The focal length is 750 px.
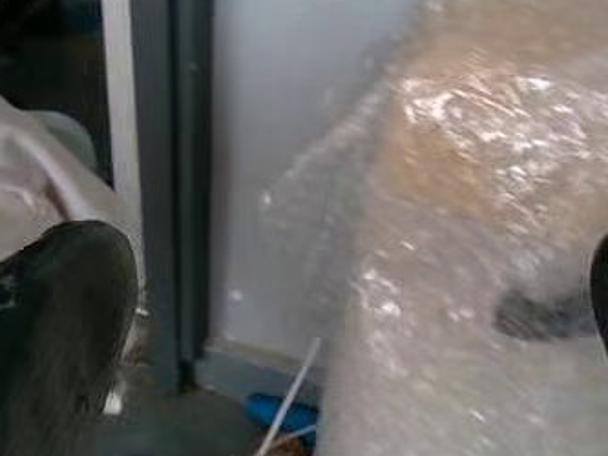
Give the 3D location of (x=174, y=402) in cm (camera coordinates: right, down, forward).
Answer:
(-18.8, 25.3, 109.3)

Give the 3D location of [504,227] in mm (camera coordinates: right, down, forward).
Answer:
(64, 0, 235)

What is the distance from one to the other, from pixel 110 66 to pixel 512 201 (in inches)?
32.44

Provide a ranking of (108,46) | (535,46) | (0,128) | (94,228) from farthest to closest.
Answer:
(108,46), (0,128), (535,46), (94,228)

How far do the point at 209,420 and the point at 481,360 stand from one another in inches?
34.21

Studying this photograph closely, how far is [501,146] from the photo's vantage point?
227mm

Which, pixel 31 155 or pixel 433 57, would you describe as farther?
pixel 31 155

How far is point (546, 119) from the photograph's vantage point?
0.219 m

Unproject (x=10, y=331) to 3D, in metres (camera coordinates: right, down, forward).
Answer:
(-0.027, 0.009, 0.069)

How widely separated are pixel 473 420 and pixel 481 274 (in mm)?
58

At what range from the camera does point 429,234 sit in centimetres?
25.0

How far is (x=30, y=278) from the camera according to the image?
7.8cm

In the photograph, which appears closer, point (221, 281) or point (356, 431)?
point (356, 431)

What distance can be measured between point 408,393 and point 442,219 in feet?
0.239

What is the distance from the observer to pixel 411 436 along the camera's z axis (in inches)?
11.20

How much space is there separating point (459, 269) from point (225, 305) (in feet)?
2.808

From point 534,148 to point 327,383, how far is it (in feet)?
0.516

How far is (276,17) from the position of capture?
32.86 inches

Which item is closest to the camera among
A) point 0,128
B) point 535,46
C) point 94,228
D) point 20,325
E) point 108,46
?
point 20,325

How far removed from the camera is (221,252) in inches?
40.37

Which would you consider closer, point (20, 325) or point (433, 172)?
point (20, 325)

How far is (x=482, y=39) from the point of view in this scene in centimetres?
23.0

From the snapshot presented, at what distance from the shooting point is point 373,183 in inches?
10.28
